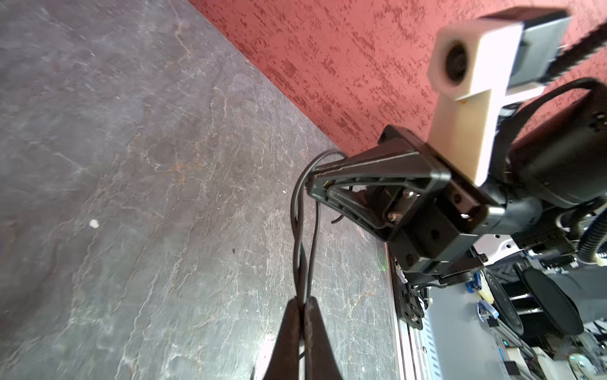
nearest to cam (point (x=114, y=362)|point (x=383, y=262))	point (x=114, y=362)
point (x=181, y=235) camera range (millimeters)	225
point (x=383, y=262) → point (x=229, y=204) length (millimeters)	344
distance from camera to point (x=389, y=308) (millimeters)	390
